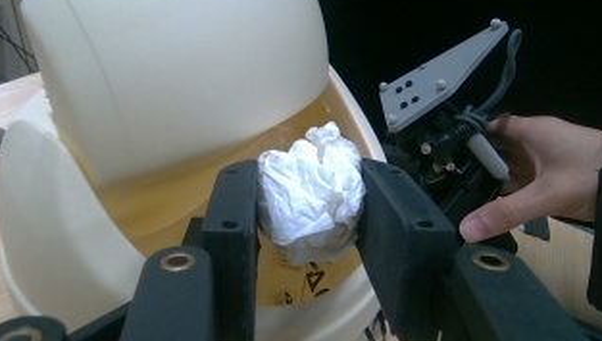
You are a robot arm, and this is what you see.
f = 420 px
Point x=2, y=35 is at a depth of 129 centimetres.
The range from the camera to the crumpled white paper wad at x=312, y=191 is 10 centimetres.
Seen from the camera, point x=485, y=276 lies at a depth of 7 centimetres.
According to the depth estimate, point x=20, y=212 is 10 centimetres from the camera.
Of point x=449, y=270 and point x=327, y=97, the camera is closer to point x=449, y=270.
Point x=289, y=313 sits 11 centimetres from the camera.
